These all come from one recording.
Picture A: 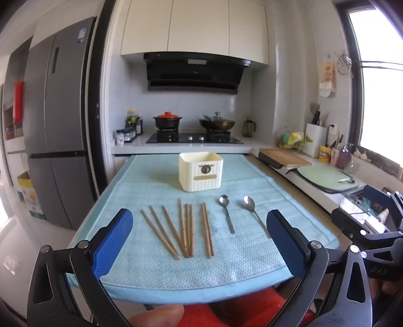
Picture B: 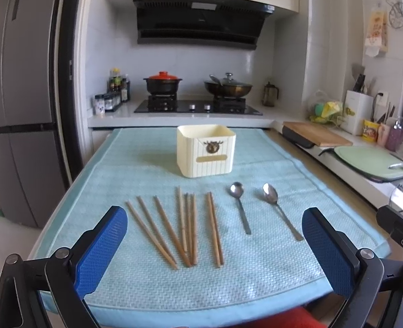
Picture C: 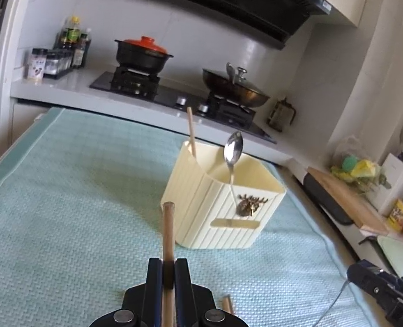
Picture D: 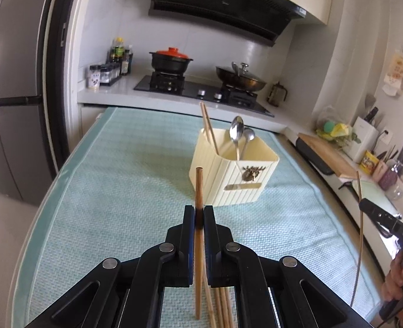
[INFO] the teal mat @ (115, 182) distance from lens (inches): 14.6
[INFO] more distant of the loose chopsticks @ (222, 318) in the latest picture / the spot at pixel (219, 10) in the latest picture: spot at pixel (219, 10) in the latest picture
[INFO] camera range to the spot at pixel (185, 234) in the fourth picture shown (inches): 3.3
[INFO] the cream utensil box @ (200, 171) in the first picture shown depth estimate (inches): 23.7
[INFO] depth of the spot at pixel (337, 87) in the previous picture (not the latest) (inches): 41.9
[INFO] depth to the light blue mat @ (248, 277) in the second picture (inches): 12.2
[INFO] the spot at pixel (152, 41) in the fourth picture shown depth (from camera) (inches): 39.4
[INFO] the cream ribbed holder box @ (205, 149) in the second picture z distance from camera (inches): 23.2
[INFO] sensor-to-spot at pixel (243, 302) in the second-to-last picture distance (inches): 12.5
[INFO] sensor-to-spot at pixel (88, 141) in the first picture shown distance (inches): 34.5
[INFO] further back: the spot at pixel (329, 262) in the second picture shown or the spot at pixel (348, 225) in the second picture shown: spot at pixel (348, 225) in the second picture shown
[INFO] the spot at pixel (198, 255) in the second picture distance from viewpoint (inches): 14.2
